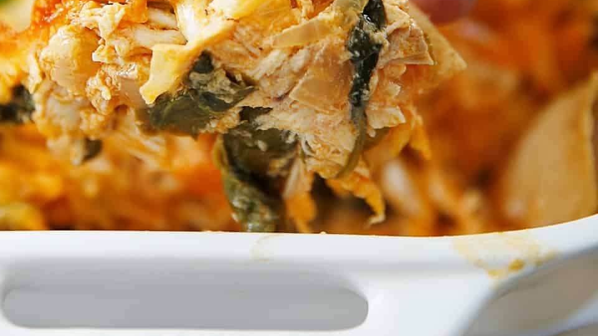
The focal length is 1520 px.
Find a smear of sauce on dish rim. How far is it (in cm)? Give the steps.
Position in the image: (504, 254)
Endpoints: (453, 248), (558, 257)
Apparent size = √((558 - 453)² + (257 - 248)²) = 105 px
True size ≈ 2.0 cm
Depth = focal length · true size / apparent size = 1520 · 2.0 / 105 = 29.0 cm
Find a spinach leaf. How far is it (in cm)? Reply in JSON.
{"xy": [365, 48], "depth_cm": 28.0}
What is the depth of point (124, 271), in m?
0.29
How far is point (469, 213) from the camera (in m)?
0.39
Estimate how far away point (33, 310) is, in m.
0.32
